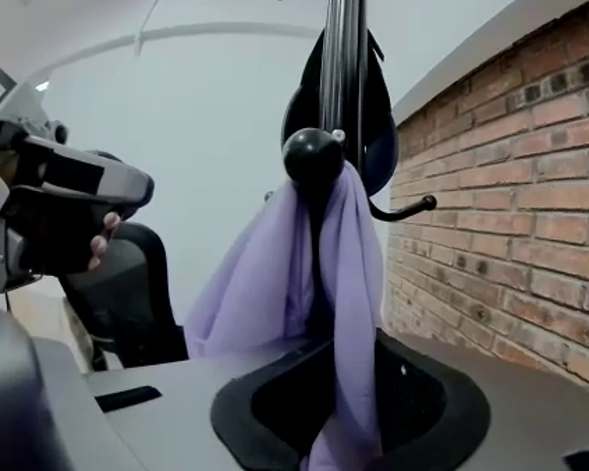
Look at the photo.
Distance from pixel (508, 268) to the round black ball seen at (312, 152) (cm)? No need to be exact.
Around 51 cm.
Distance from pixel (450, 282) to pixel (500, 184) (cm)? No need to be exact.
Around 31 cm.
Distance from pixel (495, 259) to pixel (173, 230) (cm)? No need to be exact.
Around 133 cm.
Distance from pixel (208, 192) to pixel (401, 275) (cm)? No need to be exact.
Around 102 cm.
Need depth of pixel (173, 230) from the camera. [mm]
Roughly 1097 mm from the viewpoint.
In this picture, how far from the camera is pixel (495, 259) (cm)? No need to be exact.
Roughly 34 cm.
